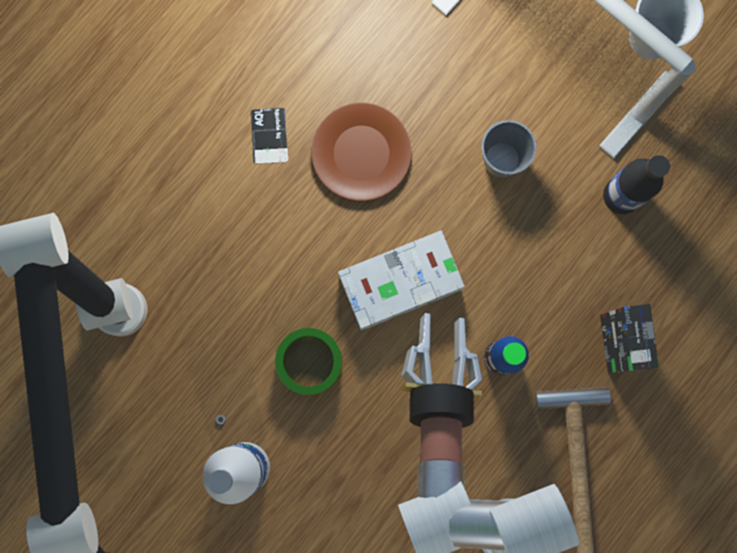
The camera is separated from the cup @ <669, 21> by 1.65 meters.
The bottle @ <506, 356> sits 1.61 meters from the camera.
Looking through the camera, the box @ <401, 280> is about 1.73 meters away.
Of the surface at <510, 541> and the card @ <269, 135>, the one sitting further away is the card @ <269, 135>.
The surface at <66, 404> lies at roughly 1.36 meters from the camera.
The distance from the cup @ <669, 21> to the surface at <66, 404> is 0.98 meters.
The depth of the surface at <504, 137> is 1.78 meters.
